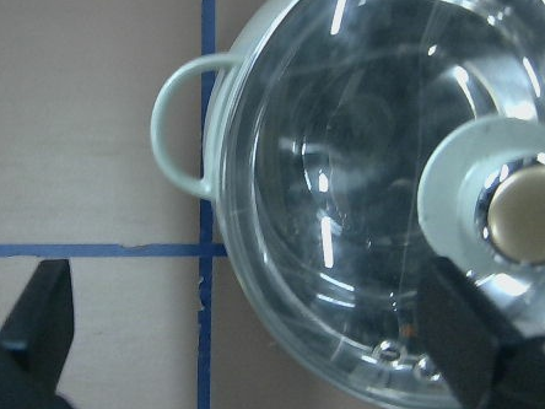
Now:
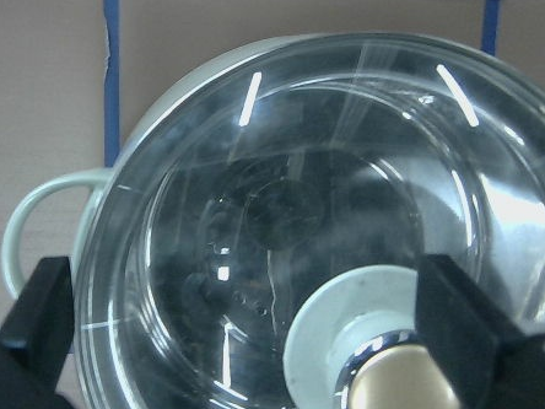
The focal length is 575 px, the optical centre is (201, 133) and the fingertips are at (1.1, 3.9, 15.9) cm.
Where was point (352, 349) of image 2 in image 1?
[482, 182]
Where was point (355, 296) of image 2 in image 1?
[481, 139]
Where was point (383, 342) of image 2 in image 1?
[509, 169]
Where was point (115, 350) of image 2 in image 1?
[260, 236]
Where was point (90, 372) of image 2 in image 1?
[241, 256]
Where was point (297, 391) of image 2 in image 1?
[430, 227]
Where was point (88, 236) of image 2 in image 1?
[231, 113]
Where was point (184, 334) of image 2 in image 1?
[294, 231]
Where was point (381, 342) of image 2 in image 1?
[507, 169]
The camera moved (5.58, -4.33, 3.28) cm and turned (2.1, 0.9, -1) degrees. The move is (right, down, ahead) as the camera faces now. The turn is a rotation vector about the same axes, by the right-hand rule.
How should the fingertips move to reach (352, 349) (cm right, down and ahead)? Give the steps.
Same point in image 1: (482, 182)
Lens distortion: small
With the camera's turn undone = (482, 182) rotated by (-2.1, -0.9, 1) degrees = (471, 208)
Parallax in y = 208 - 349 = -141 px
Pixels from centre = 208 - 133 = 75 px
Depth = (focal length * move down - pixels from centre * move ahead) / parallax = (575 * (-4.33) - 75 * 3.28) / (-141) = (-2489.75 - 246) / (-141) = -2735.75 / (-141) = 19.4 cm
Right of the camera = (x - centre x) * depth / focal length = (352 - 201) * 19.4 / 575 = 5.1 cm
Down from the camera = (y - centre y) * depth / focal length = (349 - 133) * 19.4 / 575 = 7.3 cm
Offset = (right, down, depth) - fingertips = (5.1, 7.3, 19.4) - (1.1, 3.9, 15.9) = (4.0, 3.4, 3.5) cm
If I closed now, would that point be between the fingertips? no
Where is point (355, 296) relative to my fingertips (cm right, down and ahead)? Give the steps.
Same point in image 1: (481, 139)
Lens distortion: small
With the camera's turn undone = (481, 139) rotated by (-2.1, -0.9, 1) degrees = (470, 165)
Parallax in y = 165 - 296 = -131 px
Pixels from centre = 165 - 133 = 32 px
Depth = (focal length * move down - pixels from centre * move ahead) / parallax = (575 * (-4.33) - 32 * 3.28) / (-131) = (-2489.75 - 104.96) / (-131) = -2594.71 / (-131) = 19.8 cm
Right of the camera = (x - centre x) * depth / focal length = (355 - 201) * 19.8 / 575 = 5.3 cm
Down from the camera = (y - centre y) * depth / focal length = (296 - 133) * 19.8 / 575 = 5.6 cm
Offset = (right, down, depth) - fingertips = (5.3, 5.6, 19.8) - (1.1, 3.9, 15.9) = (4.2, 1.7, 3.9) cm
If I closed now, would that point be between the fingertips? no
